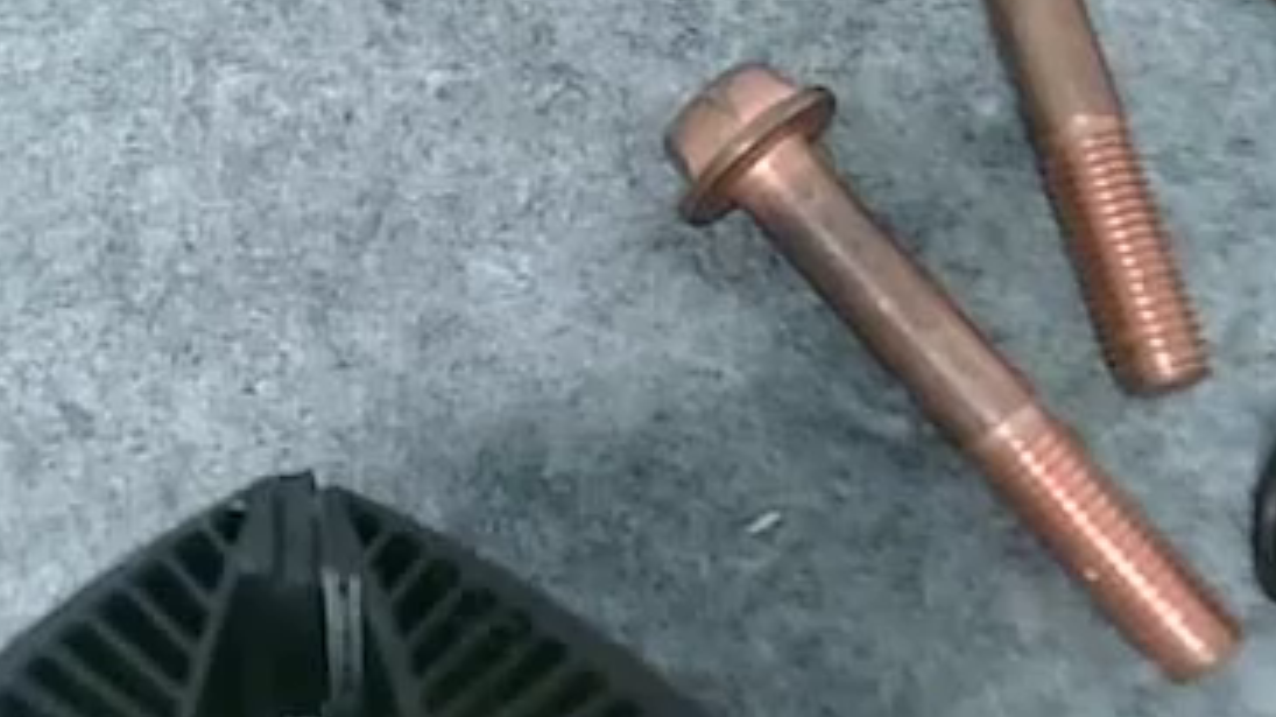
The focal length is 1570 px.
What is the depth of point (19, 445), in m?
0.17
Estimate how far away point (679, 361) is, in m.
0.17
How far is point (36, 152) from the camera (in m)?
0.19
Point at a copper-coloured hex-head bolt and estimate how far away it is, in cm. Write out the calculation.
Position in the image: (742, 145)
Edge pixels: (699, 98), (1201, 580)
Apparent size = sqrt((1201 - 699)^2 + (580 - 98)^2) = 696 px
Real size ≈ 6.9 cm
Distance = focal length * real size / apparent size = 1570 * 6.9 / 696 = 15.6 cm
